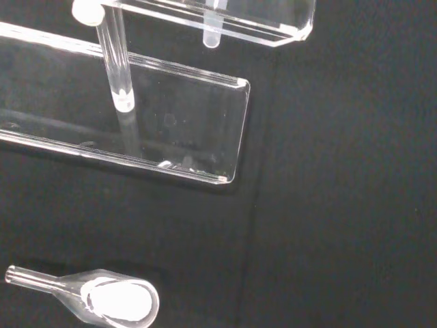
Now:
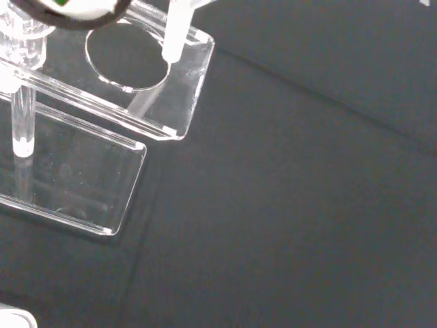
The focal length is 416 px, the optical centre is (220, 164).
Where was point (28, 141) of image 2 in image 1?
[127, 92]
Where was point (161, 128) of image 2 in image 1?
[278, 28]
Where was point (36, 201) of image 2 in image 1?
[146, 156]
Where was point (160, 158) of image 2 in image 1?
[267, 93]
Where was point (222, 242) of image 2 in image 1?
[352, 178]
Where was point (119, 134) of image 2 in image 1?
[218, 73]
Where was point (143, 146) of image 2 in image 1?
[246, 82]
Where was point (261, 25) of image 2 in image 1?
out of view
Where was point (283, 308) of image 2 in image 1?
out of view
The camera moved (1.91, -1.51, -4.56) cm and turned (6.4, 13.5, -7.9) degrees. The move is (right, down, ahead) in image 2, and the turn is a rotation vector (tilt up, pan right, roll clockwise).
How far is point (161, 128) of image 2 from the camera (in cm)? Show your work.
Same point in image 1: (278, 28)
Lens distortion: small
Corrected for the turn = (278, 28) rotated by (-6.4, -13.5, 7.9) degrees = (194, 81)
Disparity in y = 81 - 128 = -47 px
Pixels from centre = 81 - 164 = -83 px
Depth = (focal length × move down - pixels from centre × move ahead) / disparity = (416 × (-1.51) - (-83) × (-4.56)) / (-47) = (-628.16 - 378.48) / (-47) = -1006.64 / (-47) = 21.4 cm
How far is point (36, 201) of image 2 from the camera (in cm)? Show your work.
Same point in image 1: (146, 156)
Lens distortion: small
Corrected for the turn = (146, 156) rotated by (-6.4, -13.5, 7.9) degrees = (37, 186)
Disparity in y = 186 - 201 = -15 px
Pixels from centre = 186 - 164 = 22 px
Depth = (focal length × move down - pixels from centre × move ahead) / disparity = (416 × (-1.51) - 22 × (-4.56)) / (-15) = (-628.16 - (-100.32)) / (-15) = -527.84 / (-15) = 35.2 cm
